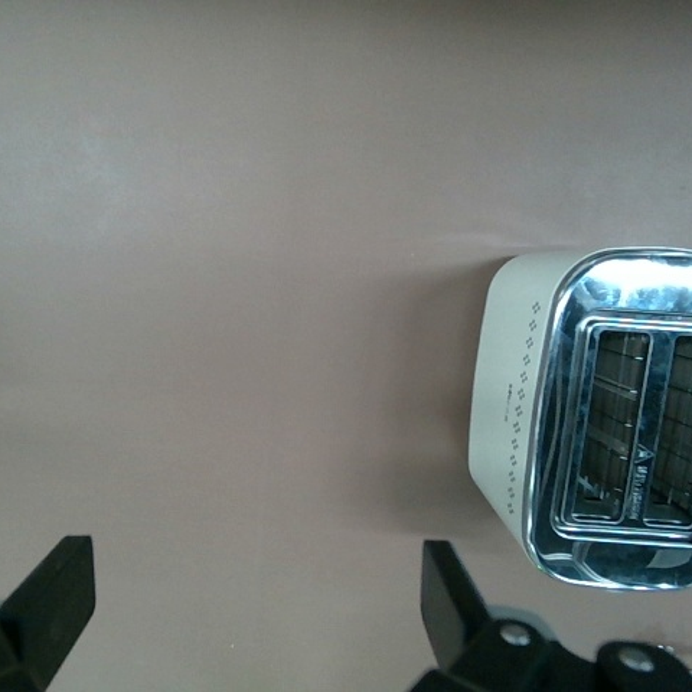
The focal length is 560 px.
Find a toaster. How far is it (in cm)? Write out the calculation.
Position in the image: (614, 397)
Opposite edges: (598, 585), (628, 248)
Apparent size = √((628 − 598)² + (585 − 248)²) = 338 px
Physical size ≈ 24.8 cm
Distance from the camera = focal length × physical size / apparent size = 560 × 24.8 / 338 = 41.1 cm
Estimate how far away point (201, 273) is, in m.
0.562
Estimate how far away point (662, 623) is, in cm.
60.0
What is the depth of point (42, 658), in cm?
12.2
